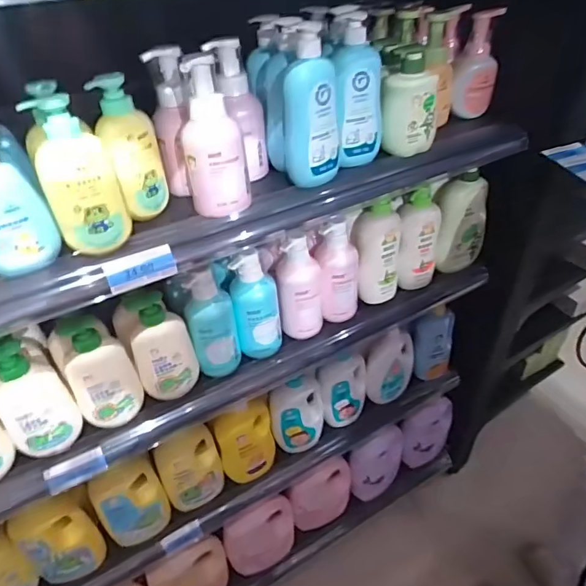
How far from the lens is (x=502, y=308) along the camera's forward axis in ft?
3.652

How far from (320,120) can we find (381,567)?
1.410 meters

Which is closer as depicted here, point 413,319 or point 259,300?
point 259,300

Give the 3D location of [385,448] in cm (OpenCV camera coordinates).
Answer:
(24.1, 40.3, 120.6)

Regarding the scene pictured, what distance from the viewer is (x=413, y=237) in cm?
86.1

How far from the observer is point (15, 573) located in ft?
2.576

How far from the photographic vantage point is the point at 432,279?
940 millimetres

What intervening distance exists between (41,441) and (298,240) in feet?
1.548

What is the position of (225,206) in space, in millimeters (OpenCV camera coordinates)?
(-87, -112, 596)

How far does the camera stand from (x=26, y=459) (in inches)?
26.36

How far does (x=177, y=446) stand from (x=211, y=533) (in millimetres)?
310

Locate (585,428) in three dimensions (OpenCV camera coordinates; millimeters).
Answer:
(990, 458, 1563)

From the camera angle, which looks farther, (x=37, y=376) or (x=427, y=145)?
(x=427, y=145)

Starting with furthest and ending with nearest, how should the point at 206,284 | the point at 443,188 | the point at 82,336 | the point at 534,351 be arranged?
the point at 534,351
the point at 443,188
the point at 206,284
the point at 82,336

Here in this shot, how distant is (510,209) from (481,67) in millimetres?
292

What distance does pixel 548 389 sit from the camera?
1645 mm

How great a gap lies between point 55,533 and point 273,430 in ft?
1.412

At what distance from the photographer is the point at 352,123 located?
2.198 ft

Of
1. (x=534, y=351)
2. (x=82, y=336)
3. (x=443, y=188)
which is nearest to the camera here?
(x=82, y=336)

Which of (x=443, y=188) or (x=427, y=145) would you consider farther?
(x=443, y=188)

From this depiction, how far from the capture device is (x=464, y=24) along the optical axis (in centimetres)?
79.8

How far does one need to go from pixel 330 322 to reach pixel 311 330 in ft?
0.142

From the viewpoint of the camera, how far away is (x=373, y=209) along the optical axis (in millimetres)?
801
